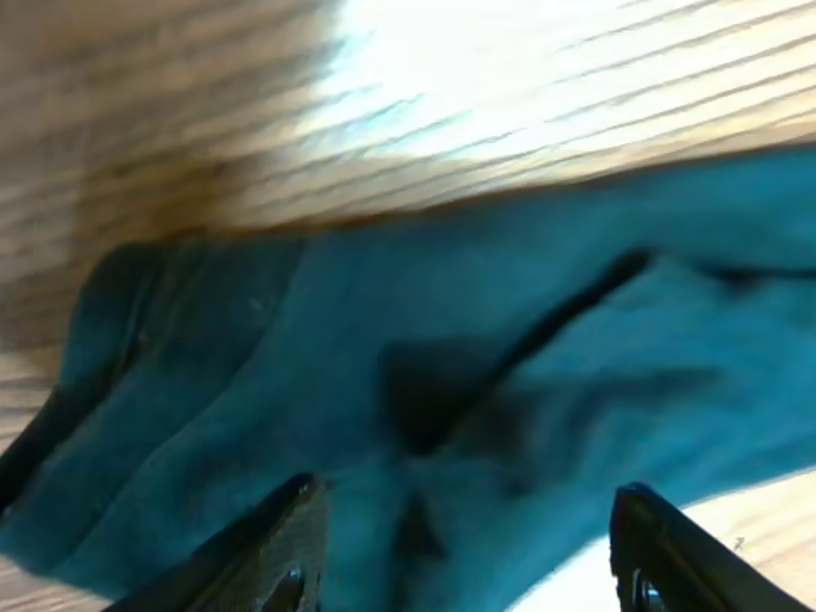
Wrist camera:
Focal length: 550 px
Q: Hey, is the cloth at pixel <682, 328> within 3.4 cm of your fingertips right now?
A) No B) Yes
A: A)
